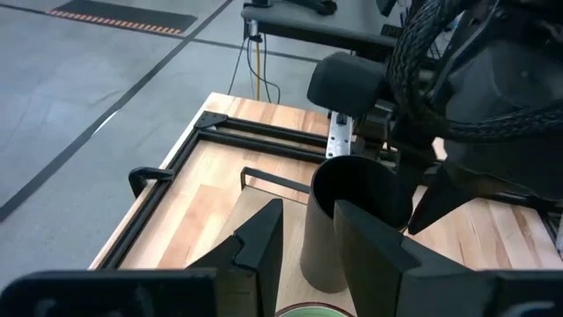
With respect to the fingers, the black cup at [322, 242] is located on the right.
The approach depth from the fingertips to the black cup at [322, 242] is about nine centimetres.
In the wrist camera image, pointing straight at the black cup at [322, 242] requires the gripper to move down.
